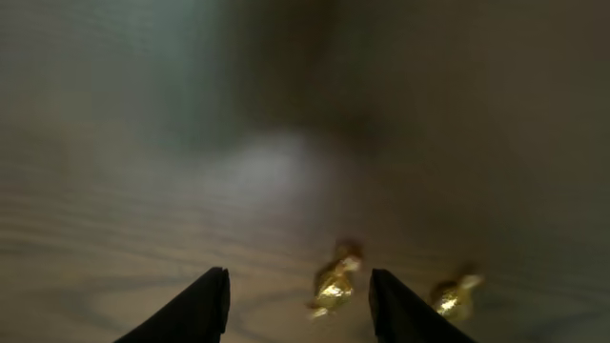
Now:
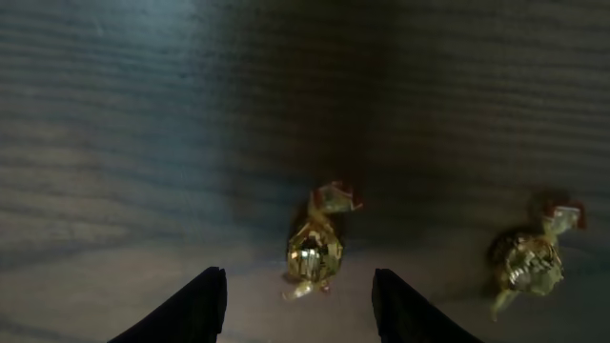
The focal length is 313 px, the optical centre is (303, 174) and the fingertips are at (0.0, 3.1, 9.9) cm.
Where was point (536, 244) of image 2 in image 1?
[456, 293]
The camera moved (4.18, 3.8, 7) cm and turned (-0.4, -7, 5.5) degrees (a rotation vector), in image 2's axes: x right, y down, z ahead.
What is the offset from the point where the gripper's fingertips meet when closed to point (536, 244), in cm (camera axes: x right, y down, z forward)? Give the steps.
In image 1: (456, 293)
Lens distortion: small
Corrected for the turn = (456, 293) rotated by (0.4, 7, -5.5) degrees = (518, 281)
Disparity in y = 281 - 244 = 37 px
Pixels from centre = 281 - 174 = 107 px
Depth = (focal length * move down - pixels from centre * move ahead) / disparity = (313 * 3.8 - 107 * 7) / 37 = (1189.4 - 749) / 37 = 440.4 / 37 = 11.9 cm
Right of the camera = (x - centre x) * depth / focal length = (536 - 303) * 11.9 / 313 = 8.9 cm
Down from the camera = (y - centre y) * depth / focal length = (244 - 174) * 11.9 / 313 = 2.7 cm
From the fingertips = (right, down, depth) - fingertips = (8.9, 2.7, 11.9) - (0.0, 3.1, 9.9) = (8.9, -0.4, 2.0) cm
Between the fingers? no
